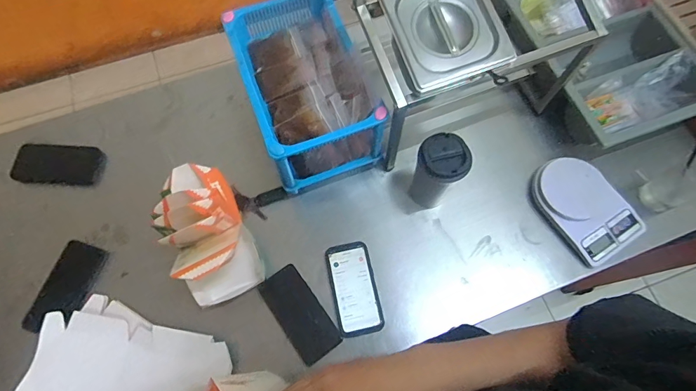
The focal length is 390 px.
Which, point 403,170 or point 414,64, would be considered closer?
point 414,64

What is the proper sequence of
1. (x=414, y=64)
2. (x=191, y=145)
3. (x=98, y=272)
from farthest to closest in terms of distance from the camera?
(x=191, y=145) → (x=98, y=272) → (x=414, y=64)

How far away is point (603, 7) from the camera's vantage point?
84.2cm

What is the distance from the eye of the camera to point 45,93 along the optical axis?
1826mm

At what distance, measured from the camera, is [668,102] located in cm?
72.2

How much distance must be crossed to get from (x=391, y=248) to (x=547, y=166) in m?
0.34

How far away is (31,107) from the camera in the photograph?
1.81 metres

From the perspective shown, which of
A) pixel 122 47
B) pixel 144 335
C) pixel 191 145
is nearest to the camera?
pixel 144 335

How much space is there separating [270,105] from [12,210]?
1.782ft

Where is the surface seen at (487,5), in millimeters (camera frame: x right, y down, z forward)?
(215, -291, 601)

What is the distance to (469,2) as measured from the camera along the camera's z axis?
23.36 inches

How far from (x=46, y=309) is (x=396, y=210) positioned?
63.7 cm

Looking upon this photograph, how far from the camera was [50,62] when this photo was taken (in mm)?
1732

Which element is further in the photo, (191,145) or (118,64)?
(118,64)

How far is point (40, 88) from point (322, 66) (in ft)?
6.02

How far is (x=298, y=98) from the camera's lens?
26.76 inches

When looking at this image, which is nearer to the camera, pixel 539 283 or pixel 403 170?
pixel 539 283

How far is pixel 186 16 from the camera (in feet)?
5.61

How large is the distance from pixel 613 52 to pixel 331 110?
61.2 centimetres

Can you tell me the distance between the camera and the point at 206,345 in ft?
2.10

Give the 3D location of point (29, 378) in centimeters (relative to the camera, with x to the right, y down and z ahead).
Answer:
(-50.6, 28.9, 62.3)

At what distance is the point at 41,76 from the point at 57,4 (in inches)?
15.69

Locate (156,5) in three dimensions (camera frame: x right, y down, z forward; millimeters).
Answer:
(-800, -795, 1642)
